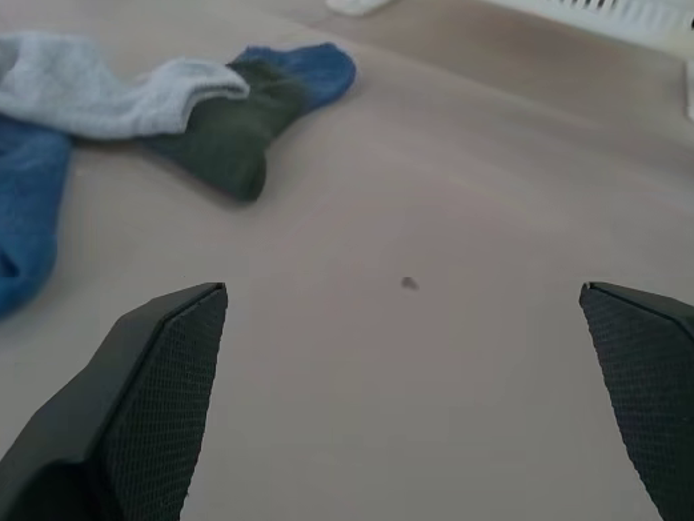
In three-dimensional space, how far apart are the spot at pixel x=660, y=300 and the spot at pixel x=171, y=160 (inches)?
9.9in.
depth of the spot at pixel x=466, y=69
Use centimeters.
44.1cm.
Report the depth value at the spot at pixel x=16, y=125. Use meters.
0.279m.
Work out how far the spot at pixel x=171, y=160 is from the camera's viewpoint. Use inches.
11.1in.
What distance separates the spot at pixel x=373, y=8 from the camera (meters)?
0.525m.
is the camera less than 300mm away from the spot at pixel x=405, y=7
No.
